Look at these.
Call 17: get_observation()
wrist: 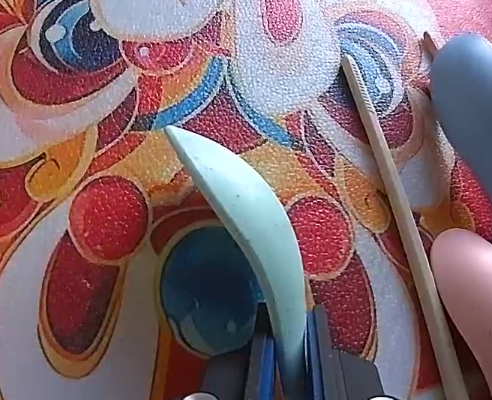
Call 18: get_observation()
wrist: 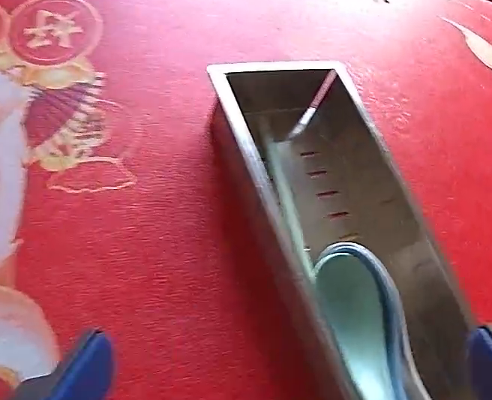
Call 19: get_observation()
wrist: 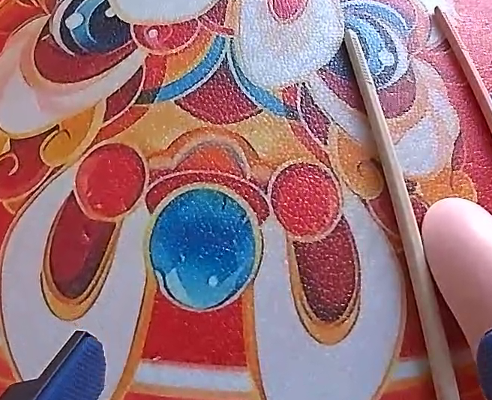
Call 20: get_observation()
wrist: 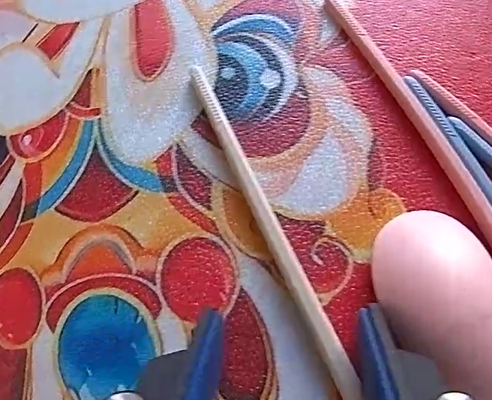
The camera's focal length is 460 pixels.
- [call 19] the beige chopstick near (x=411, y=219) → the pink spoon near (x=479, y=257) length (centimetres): 2.7
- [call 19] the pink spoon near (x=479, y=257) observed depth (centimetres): 13.4
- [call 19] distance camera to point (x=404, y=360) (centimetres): 13.4
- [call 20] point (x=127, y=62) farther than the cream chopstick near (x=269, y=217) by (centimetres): 3.5
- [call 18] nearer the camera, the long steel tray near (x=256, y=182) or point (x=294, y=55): long steel tray near (x=256, y=182)
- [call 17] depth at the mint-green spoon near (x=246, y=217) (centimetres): 10.7
